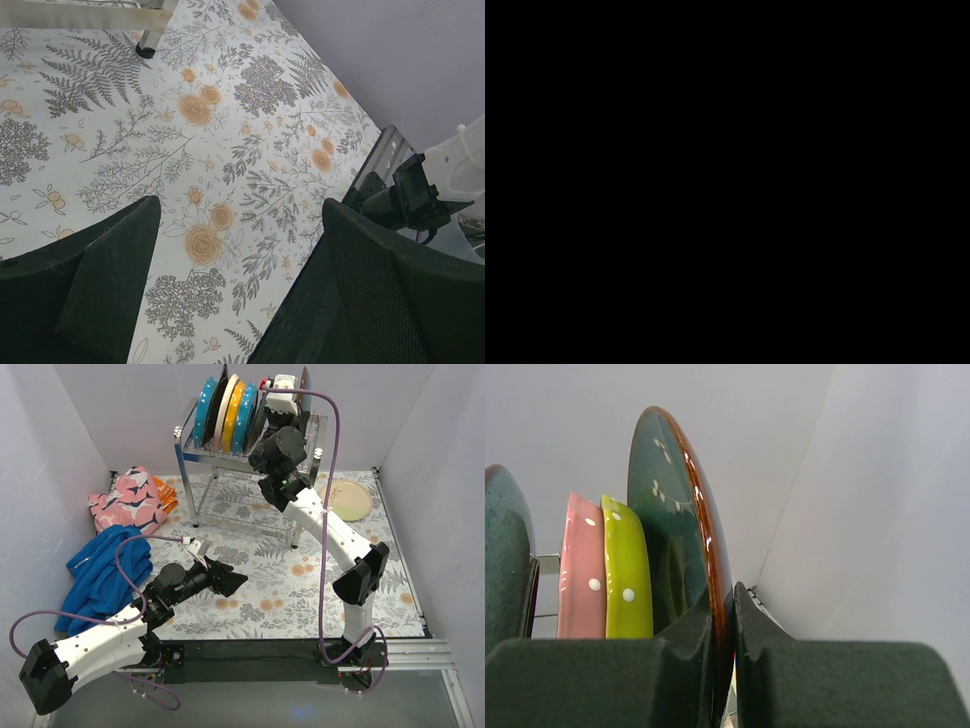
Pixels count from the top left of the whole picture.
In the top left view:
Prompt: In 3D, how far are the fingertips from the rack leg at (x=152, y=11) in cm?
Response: It's 29 centimeters.

